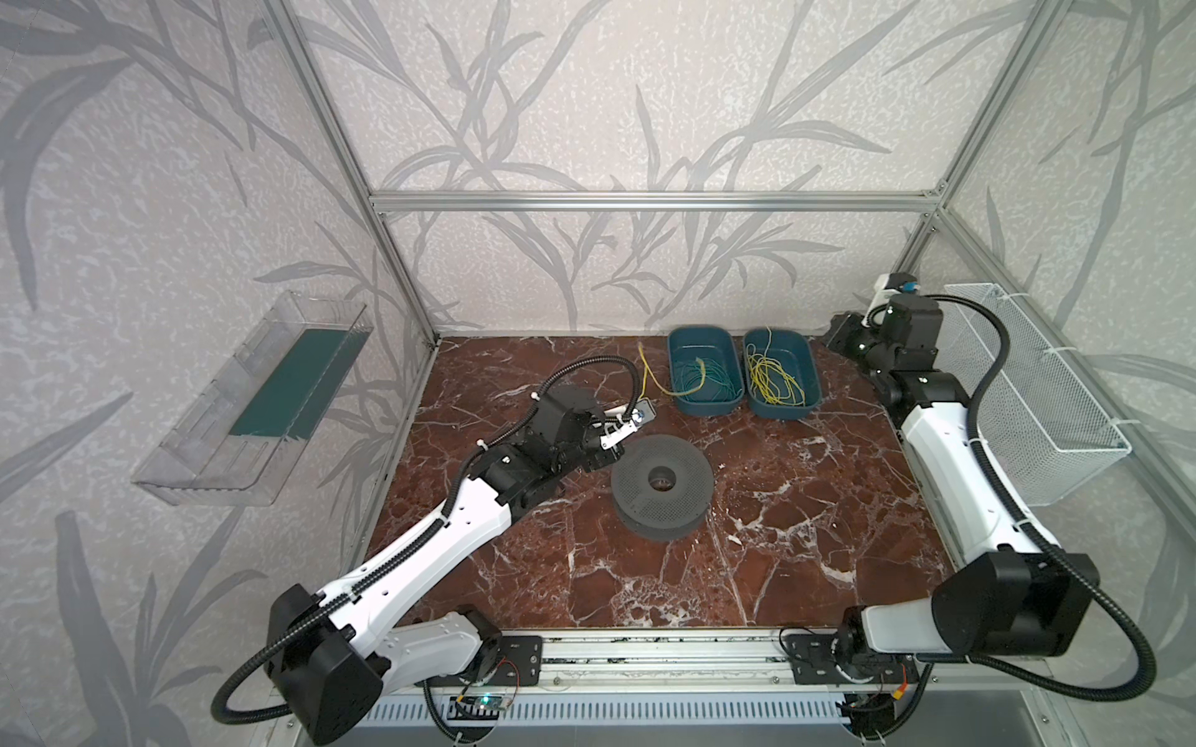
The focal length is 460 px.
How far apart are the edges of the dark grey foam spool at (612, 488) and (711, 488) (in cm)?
18.9
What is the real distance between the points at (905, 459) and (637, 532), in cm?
61.8
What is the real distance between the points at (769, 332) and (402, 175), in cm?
90.2
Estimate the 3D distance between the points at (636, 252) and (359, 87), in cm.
61.1
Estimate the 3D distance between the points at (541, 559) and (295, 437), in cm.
45.9
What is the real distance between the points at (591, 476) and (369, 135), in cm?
79.8
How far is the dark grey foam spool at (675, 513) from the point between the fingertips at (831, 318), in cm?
45.0
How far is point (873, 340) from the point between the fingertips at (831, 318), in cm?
14.7
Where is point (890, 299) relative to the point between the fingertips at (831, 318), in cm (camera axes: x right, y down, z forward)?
-1.1, -0.1, -19.9
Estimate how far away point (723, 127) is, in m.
0.88
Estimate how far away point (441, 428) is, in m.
1.05
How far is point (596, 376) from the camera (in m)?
1.16
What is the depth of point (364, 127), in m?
0.86
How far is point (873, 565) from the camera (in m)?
0.86
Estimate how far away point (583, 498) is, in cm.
94.3
